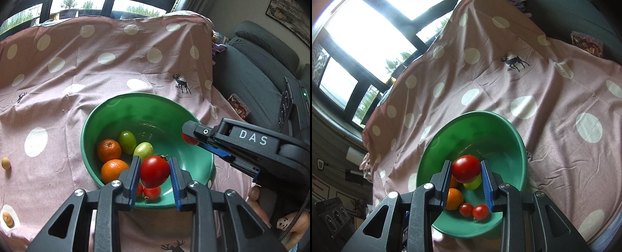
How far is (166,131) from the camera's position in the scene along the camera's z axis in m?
0.281

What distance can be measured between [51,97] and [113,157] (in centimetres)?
22.1

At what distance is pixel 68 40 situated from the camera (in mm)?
321

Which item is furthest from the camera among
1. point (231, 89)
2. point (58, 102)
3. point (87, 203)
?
point (231, 89)

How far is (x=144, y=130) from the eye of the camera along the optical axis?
0.898 feet

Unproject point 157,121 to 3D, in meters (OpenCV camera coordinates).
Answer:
(0.006, -0.011, 0.283)

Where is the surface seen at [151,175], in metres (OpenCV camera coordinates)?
(-0.003, 0.043, 0.104)

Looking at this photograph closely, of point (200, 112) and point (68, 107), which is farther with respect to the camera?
point (200, 112)

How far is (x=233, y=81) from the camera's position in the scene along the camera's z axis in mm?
537

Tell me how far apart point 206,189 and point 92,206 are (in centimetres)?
7.7

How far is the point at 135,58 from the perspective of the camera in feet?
1.492

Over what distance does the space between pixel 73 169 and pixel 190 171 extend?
8.06 inches

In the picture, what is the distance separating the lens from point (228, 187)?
249mm

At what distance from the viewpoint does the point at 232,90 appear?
53.1cm

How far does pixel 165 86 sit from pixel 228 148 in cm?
40.1

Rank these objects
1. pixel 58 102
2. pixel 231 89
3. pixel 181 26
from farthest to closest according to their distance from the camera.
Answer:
pixel 231 89, pixel 181 26, pixel 58 102

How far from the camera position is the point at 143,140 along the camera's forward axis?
0.842 ft

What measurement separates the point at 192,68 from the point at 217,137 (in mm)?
508

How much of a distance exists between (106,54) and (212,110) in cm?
47.8

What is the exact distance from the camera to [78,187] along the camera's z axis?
143 millimetres

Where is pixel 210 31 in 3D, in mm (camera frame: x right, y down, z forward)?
(281, -487, 458)

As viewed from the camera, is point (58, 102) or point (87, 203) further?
point (58, 102)

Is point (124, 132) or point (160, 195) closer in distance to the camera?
point (160, 195)
